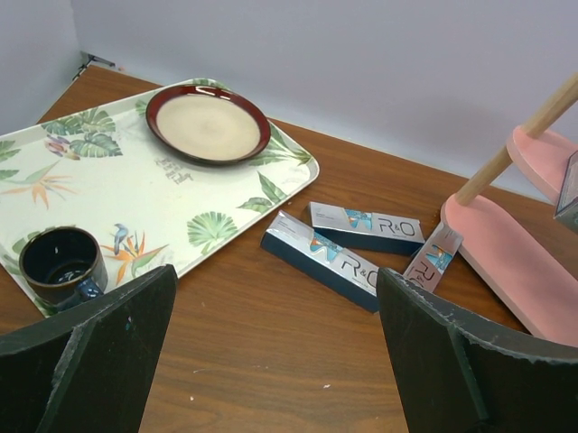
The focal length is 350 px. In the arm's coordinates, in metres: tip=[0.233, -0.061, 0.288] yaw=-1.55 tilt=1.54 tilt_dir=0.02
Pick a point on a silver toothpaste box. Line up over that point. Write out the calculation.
Silver toothpaste box: at (290, 239)
Where the gripper would land: (206, 413)
Offset right in the image ≈ 0.074 m
Offset up in the image ≈ 0.204 m
Image right, in the arm's axes = (cos(yaw), sin(yaw)) = (cos(-1.55), sin(-1.55)) = (0.021, -1.000)
Image up, in the arm's axes = (-sin(yaw), cos(yaw)) = (1.000, 0.021)
Move = offset right * image right + offset up * image up = 0.074 * (0.021, -1.000) + 0.204 * (1.000, 0.021) = (0.206, -0.070) m
New position = tip + move = (0.233, -0.061) + (0.206, -0.070) = (0.439, -0.131) m
Distance to move = sqrt(0.206^2 + (-0.070)^2) = 0.218 m
Lined up before the move (within 0.02 m)? 0.218 >= 0.02, so no
